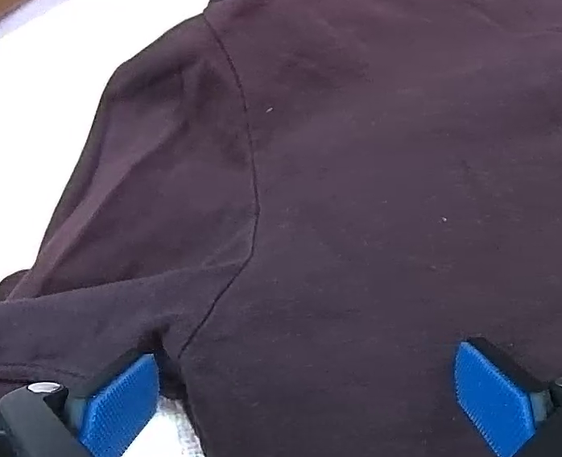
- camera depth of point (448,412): 14.3 centimeters
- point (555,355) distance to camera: 13.9 centimeters
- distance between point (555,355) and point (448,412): 3.1 centimeters
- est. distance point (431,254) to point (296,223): 4.0 centimeters
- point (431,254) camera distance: 16.1 centimeters
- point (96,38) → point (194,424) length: 17.7 centimeters
